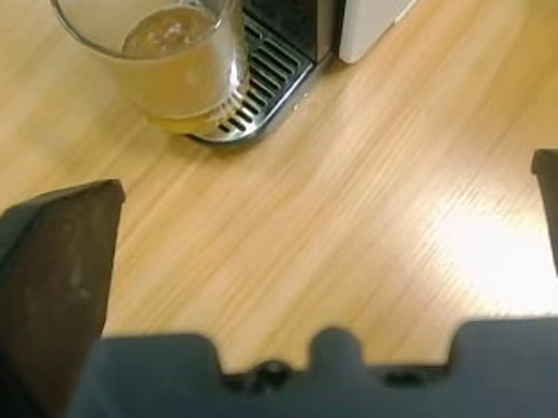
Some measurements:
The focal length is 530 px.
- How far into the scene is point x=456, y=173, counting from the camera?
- 30.3 centimetres
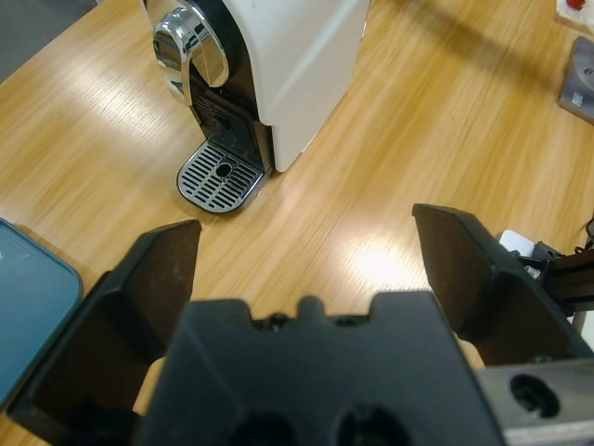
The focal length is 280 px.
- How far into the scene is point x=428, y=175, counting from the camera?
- 36.6 centimetres
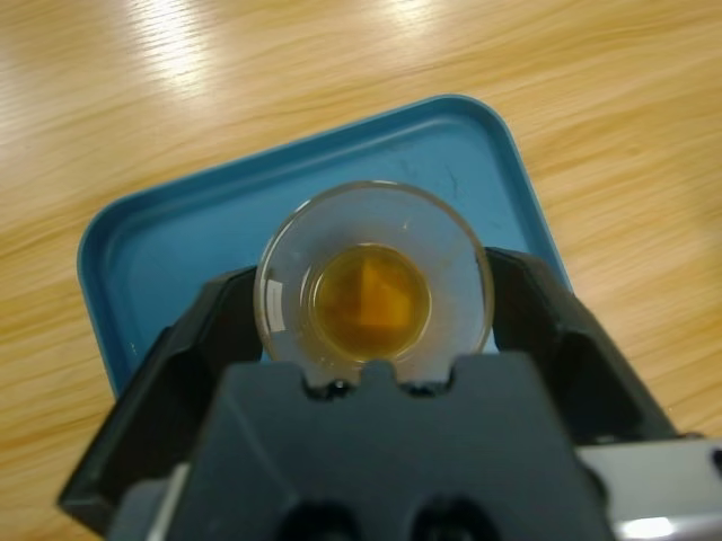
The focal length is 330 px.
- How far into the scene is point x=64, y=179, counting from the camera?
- 18.6 centimetres
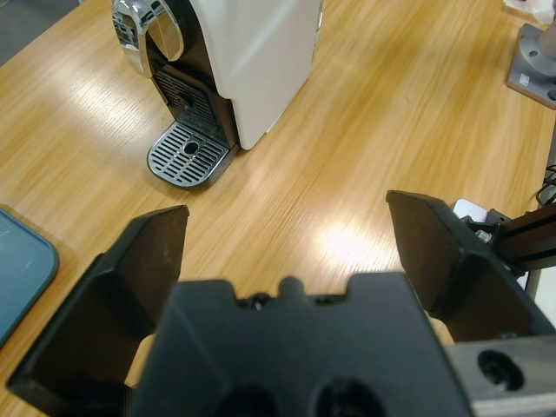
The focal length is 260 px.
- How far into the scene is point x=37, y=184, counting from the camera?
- 31.9 centimetres
